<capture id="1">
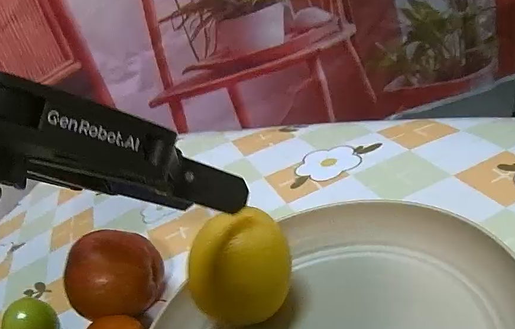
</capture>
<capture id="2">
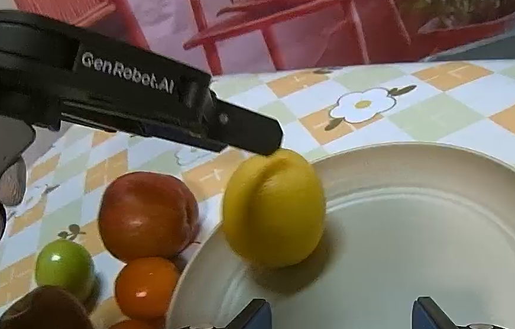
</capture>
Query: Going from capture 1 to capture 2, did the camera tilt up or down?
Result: down
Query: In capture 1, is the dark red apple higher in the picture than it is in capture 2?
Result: no
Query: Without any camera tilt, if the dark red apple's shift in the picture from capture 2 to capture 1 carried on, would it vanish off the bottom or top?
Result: bottom
